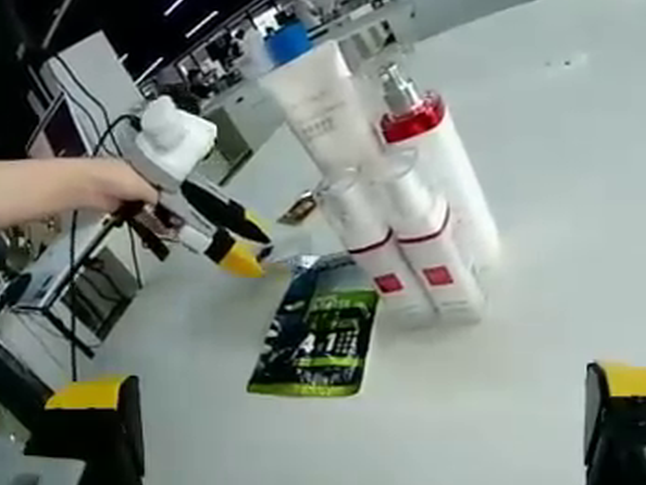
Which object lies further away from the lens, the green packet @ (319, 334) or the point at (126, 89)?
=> point at (126, 89)
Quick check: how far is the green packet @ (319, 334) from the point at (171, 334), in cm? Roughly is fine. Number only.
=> 25
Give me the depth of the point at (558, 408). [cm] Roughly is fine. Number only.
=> 16
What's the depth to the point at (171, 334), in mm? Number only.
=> 458
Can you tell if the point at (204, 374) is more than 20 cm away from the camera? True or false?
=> true
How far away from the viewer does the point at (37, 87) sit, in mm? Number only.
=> 603
